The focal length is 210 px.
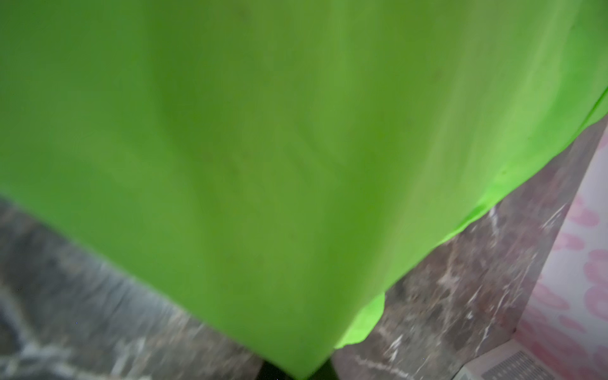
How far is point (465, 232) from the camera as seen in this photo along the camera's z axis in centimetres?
17.7

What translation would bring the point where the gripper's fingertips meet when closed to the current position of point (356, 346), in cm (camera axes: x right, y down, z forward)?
(4.9, 7.4, 8.3)

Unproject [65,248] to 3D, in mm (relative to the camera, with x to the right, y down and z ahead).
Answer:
(-73, 17, 66)

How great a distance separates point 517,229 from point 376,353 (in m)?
0.19

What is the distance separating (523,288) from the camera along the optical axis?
0.35 metres

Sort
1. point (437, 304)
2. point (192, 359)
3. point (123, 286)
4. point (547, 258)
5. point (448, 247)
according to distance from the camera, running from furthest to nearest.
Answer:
point (547, 258) → point (437, 304) → point (448, 247) → point (192, 359) → point (123, 286)

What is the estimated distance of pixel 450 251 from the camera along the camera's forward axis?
0.18 m

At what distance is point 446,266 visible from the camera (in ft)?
0.62

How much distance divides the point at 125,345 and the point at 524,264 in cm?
44.2

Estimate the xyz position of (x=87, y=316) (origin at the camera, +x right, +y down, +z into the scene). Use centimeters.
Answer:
(-7.7, 4.3, 7.7)

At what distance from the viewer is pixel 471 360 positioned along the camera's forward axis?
0.41m

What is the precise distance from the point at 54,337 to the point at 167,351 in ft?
0.13

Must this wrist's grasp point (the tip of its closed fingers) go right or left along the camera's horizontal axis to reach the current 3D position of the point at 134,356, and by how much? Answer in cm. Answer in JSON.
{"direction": "left", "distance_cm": 7.1}

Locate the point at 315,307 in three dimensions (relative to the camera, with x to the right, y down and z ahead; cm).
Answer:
(0.9, 5.6, 10.6)

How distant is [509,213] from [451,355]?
25.7 cm

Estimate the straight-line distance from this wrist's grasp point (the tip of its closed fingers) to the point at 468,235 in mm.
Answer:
169

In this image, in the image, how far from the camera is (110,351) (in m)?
0.09

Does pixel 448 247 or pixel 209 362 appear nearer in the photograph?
pixel 209 362

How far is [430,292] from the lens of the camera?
0.644 ft

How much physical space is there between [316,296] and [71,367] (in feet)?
0.33

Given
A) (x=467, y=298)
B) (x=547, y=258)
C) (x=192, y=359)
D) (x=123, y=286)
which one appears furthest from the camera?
(x=547, y=258)

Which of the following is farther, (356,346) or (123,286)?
(356,346)

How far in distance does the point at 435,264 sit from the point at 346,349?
0.322ft

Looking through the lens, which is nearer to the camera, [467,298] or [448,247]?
[448,247]

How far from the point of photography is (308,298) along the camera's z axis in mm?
104

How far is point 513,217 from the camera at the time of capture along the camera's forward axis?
20.9 cm
